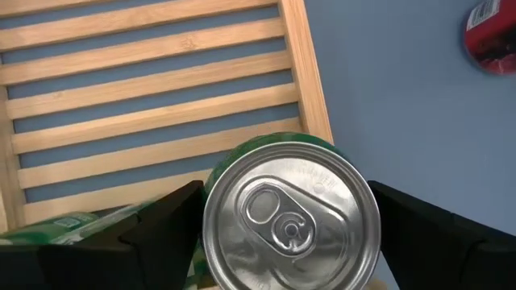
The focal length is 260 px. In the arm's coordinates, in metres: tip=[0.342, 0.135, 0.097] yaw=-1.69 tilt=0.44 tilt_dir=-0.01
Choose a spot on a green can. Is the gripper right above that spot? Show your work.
Green can: at (289, 218)
Going straight down, the gripper lands at: (284, 192)
Offset right in the picture ≈ 0.002 m
Offset up in the picture ≈ -0.008 m
Picture right, in the arm's axes = (cos(yaw), sin(yaw)) = (cos(-1.69), sin(-1.69)) = (-0.119, -0.993)
Picture up, in the arm's axes = (-sin(yaw), cos(yaw)) = (0.993, -0.119)
Move = offset right × picture right + offset up × picture up = 0.002 × (-0.119, -0.993) + (-0.008) × (0.993, -0.119) = (-0.008, -0.001) m
New position = tip + move = (0.342, 0.135) + (-0.008, -0.001) = (0.334, 0.134) m
Length of the move = √((-0.008)² + (-0.001)²) = 0.008 m
Lined up (within 0.02 m)? 0.008 < 0.02, so yes
